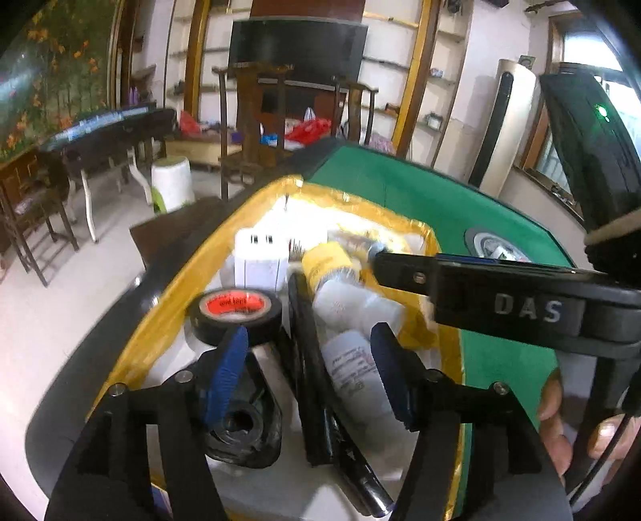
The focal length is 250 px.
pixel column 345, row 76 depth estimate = 1.492 meters.
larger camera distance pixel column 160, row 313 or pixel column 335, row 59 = Pixel column 335, row 59.
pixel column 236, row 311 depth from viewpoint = 0.145 meters.
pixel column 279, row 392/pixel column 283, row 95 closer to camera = Pixel column 279, row 392.
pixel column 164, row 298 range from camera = 0.119 meters.
